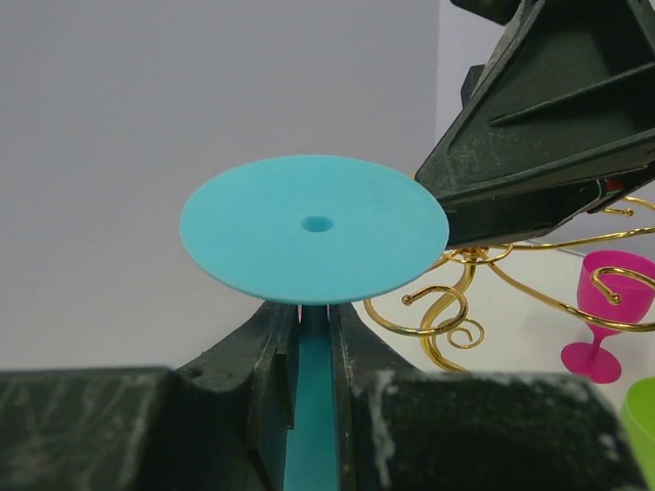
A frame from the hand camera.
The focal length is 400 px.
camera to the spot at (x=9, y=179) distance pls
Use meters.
0.378 meters
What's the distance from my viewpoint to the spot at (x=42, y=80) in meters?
0.372 meters
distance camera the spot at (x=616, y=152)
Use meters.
0.120 meters
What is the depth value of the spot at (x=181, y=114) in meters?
0.483 meters
